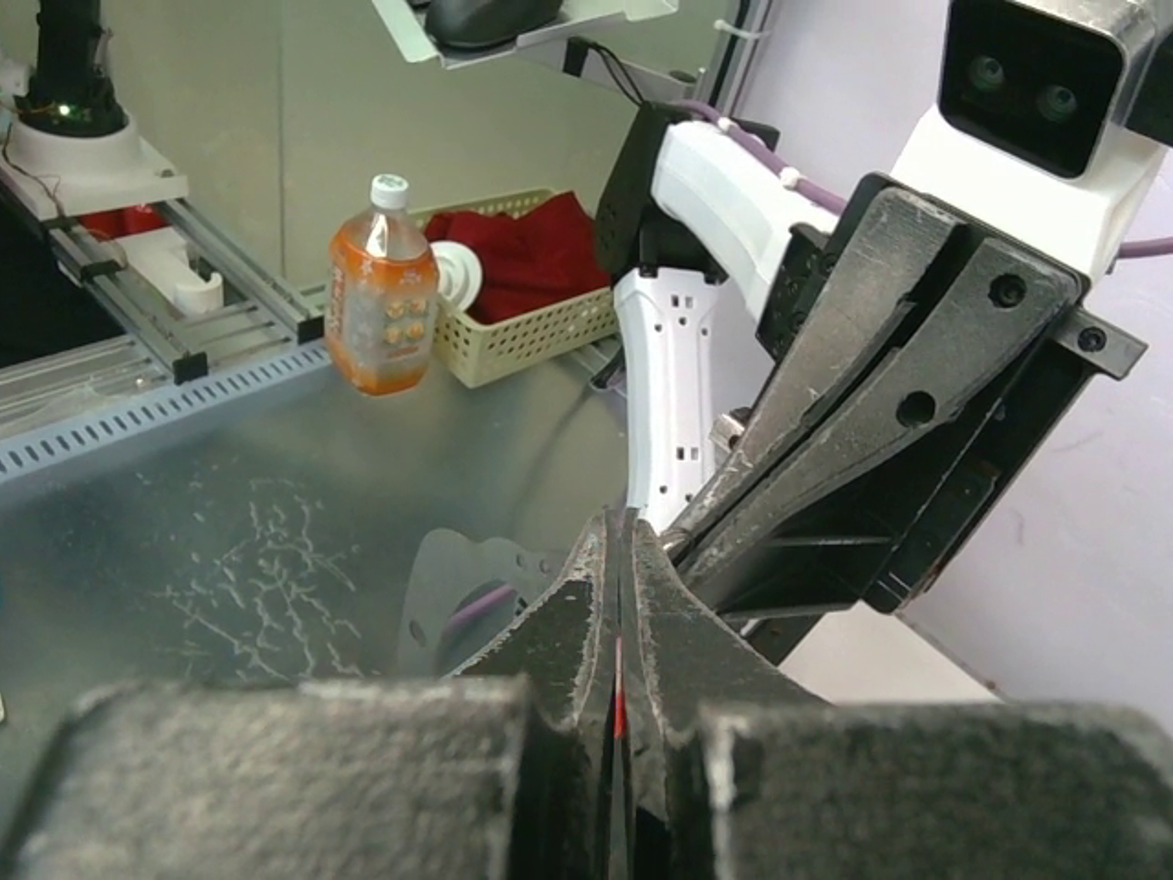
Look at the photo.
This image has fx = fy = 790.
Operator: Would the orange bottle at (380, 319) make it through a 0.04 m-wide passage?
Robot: Nope.
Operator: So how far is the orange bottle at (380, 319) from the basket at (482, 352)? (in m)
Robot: ~0.113 m.
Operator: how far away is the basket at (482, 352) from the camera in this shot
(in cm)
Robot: ~77.2 cm.
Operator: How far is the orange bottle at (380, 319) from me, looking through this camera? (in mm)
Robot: ~690 mm.
